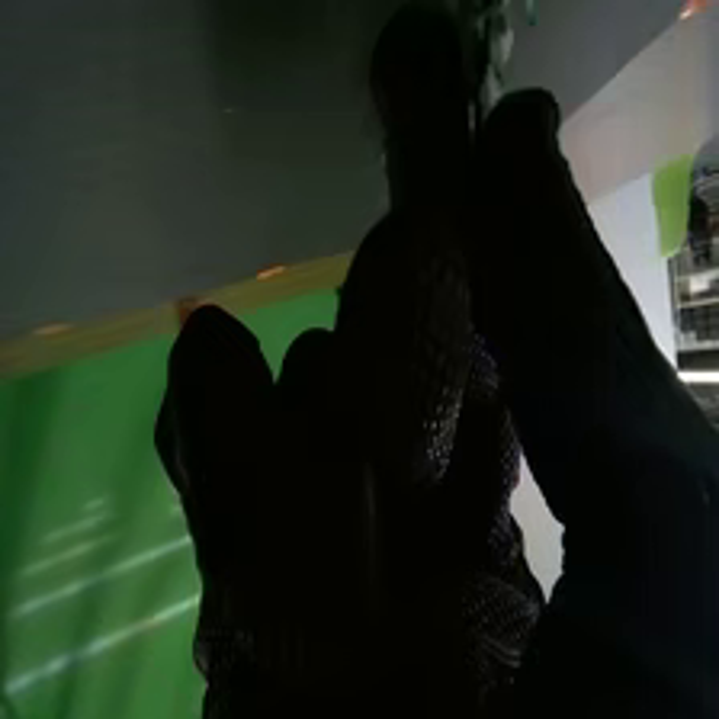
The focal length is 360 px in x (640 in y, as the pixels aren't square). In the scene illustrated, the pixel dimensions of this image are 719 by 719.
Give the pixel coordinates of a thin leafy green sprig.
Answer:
(495, 52)

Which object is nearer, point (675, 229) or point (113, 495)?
point (113, 495)

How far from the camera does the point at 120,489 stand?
1.18 metres

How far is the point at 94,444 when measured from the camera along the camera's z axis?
1162 millimetres

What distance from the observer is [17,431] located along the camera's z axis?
43.26 inches

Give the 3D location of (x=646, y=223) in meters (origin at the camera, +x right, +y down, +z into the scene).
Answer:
(1.650, -0.439, 2.091)

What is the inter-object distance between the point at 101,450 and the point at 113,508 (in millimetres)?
113

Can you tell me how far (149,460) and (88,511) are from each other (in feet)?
0.63

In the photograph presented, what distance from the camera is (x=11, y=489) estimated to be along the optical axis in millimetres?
1089

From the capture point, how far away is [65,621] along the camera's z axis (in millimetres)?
1121

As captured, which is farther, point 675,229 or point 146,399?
point 675,229

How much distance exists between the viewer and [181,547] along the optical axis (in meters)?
1.23

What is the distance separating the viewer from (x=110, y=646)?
3.792 feet

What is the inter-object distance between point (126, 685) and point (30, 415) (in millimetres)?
565

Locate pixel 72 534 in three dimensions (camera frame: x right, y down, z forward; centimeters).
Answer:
(-91.8, 31.5, 113.4)

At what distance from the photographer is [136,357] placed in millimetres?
1204

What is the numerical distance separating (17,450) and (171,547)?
46.9 centimetres
